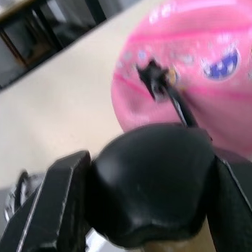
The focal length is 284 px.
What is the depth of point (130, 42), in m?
0.24
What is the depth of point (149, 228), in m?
0.07
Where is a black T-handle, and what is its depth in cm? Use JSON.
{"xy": [151, 182], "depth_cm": 7.3}
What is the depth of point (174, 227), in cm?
6.7
